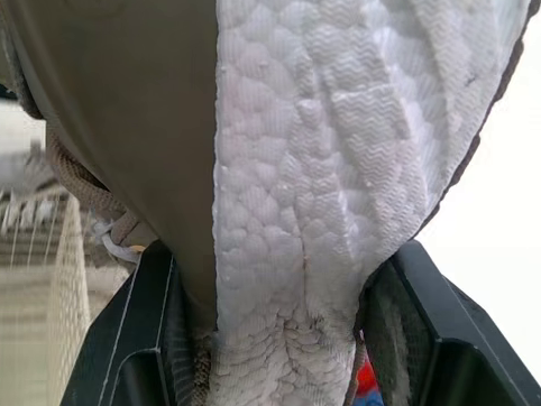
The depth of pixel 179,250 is 7.4 cm.
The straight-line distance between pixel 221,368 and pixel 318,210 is 4.2 cm.
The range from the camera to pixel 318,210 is 6.5 cm.
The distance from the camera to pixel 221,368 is 8.6 cm.
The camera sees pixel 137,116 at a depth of 6.3 cm.
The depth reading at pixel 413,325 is 6.6 cm.
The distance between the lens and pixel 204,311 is 8.1 cm.
